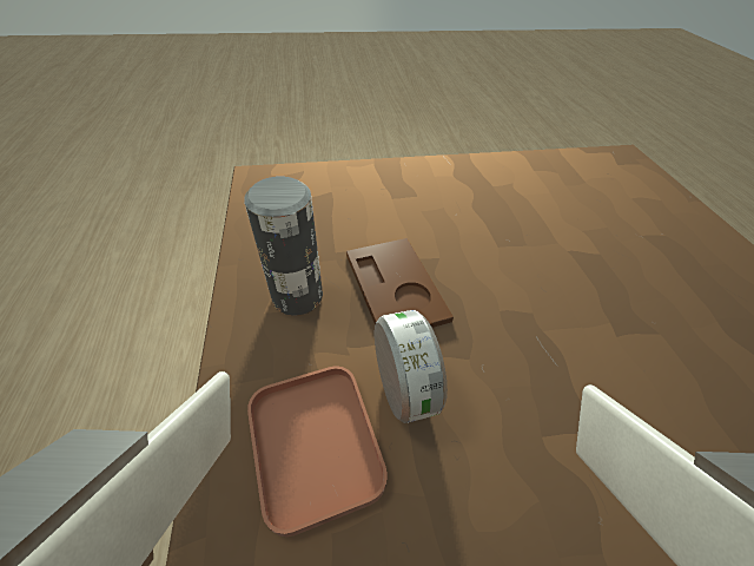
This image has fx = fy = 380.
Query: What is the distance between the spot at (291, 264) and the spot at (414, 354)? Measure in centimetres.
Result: 13.6
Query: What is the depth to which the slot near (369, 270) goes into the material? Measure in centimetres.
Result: 0.5
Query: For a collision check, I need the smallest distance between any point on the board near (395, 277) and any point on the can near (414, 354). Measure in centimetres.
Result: 2.0
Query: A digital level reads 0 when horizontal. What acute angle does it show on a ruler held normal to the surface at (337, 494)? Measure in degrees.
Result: 90
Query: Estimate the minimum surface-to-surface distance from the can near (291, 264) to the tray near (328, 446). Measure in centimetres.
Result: 7.1
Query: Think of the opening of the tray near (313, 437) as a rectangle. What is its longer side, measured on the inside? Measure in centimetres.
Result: 10.7
